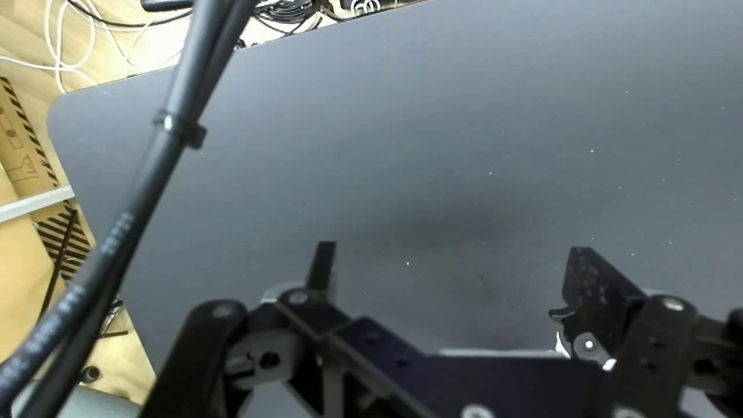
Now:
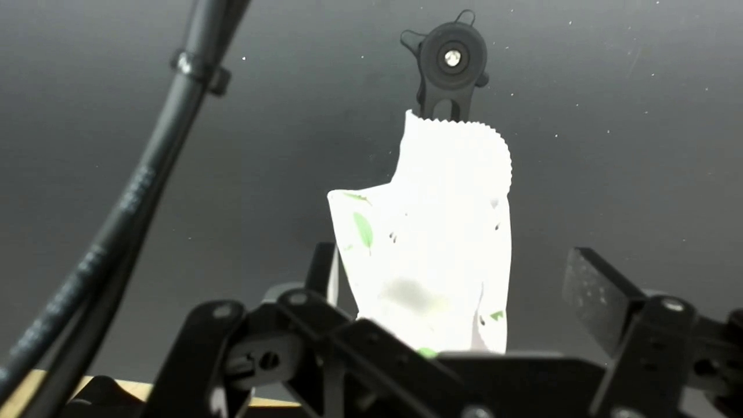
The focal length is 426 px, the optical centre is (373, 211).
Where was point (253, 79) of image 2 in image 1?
[417, 273]
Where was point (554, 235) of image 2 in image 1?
hidden
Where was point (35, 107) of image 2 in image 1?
hidden
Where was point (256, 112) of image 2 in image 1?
[423, 291]
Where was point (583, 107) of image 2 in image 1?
[647, 232]
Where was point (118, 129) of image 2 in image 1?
hidden
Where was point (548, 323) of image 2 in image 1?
hidden
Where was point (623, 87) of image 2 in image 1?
[673, 213]
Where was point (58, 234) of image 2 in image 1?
hidden
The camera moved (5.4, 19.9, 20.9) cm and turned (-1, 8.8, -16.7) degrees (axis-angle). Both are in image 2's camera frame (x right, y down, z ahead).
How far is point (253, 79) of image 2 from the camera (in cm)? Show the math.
Match in image 1: (417, 273)
Lens distortion: small
Without the rotation = (417, 273) rotated by (1, -8.8, 16.7) degrees = (334, 266)
Disparity in y = 266 - 79 = 187 px
Pixels from centre = 266 - 211 = 55 px
Depth = (focal length × move down - pixels from centre × move ahead) / disparity = (426 × 19.9 - 55 × 20.9) / 187 = (8477.4 - 1149.5) / 187 = 7327.9 / 187 = 39.2 cm
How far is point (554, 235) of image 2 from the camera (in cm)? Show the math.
Match in image 1: hidden, so can't triangulate
Estimated depth ≈ 42.3 cm
